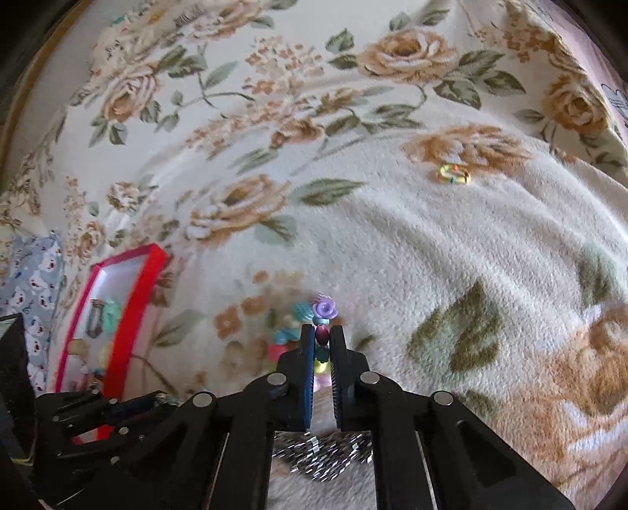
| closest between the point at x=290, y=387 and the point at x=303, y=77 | point at x=290, y=387 |
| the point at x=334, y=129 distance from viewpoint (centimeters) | 29.4 |
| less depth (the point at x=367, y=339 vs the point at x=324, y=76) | point at x=367, y=339 |
